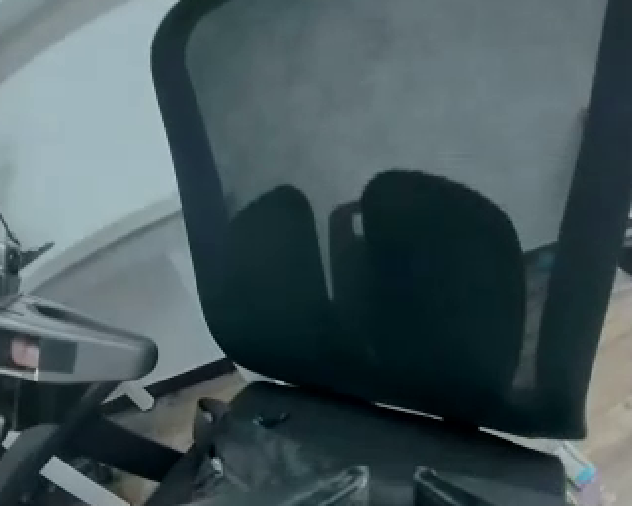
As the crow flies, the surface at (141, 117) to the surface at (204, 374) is 94.4 centimetres.
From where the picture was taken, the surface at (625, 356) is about 61.0 centimetres away.
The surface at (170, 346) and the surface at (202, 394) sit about 22.8 centimetres from each other.
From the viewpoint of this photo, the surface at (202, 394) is 112.5 centimetres away.
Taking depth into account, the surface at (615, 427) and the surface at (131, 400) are 182.8 centimetres apart.
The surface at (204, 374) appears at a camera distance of 117.4 centimetres.
